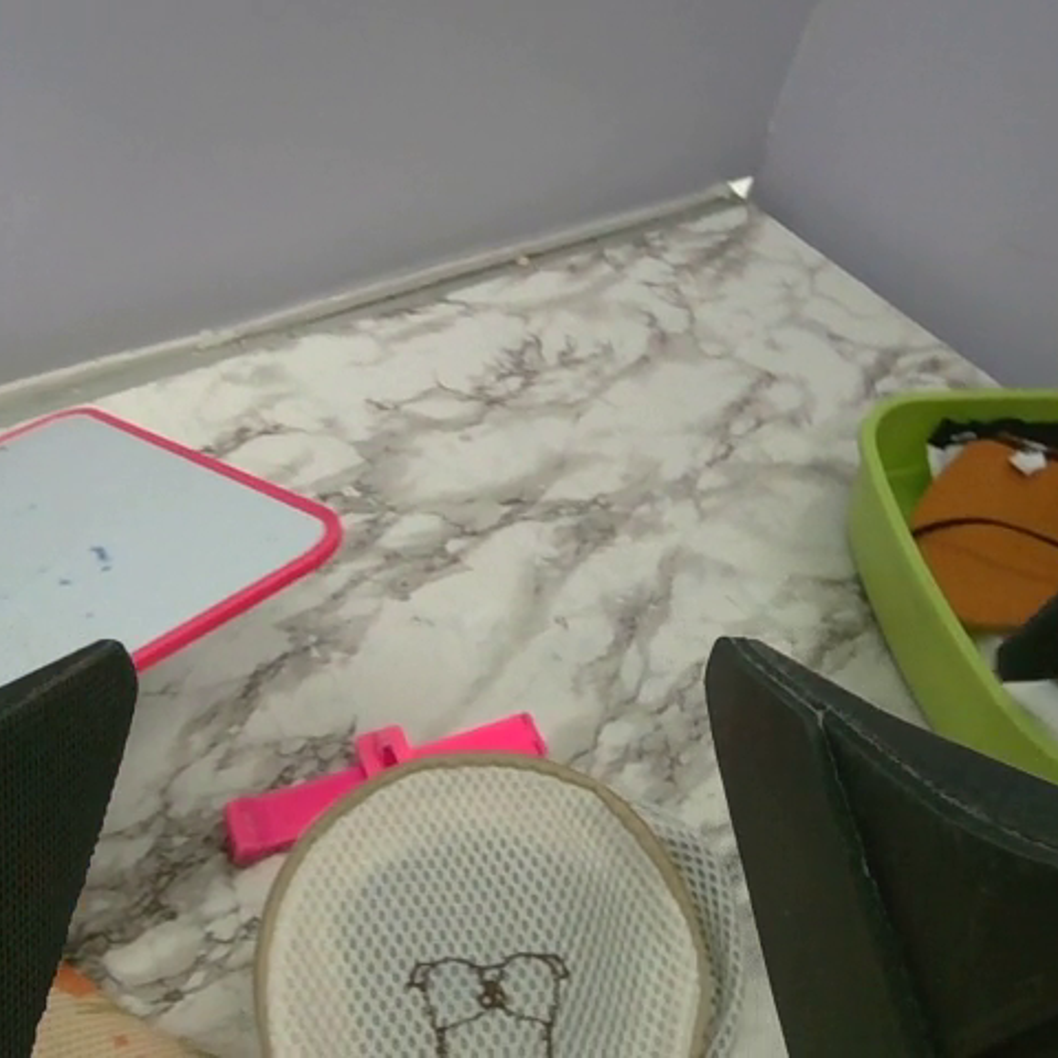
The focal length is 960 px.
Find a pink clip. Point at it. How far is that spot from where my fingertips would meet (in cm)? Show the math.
Where the fingertips would meet: pixel (417, 660), depth: about 14.9 cm
Pink clip: pixel (265, 816), depth: about 43.3 cm
Ahead = object depth - fingertip depth = 43.3 - 14.9 = 28.4 cm
Right of the fingertips: about -8.3 cm
Down from the fingertips: about 10.6 cm
Distance = sqrt(ahead^2 + right^2 + down^2) = sqrt(28.4^2 + (-8.3)^2 + 10.6^2) = 31.4 cm
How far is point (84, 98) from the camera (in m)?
0.51
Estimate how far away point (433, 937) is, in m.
0.33
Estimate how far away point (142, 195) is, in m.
0.57
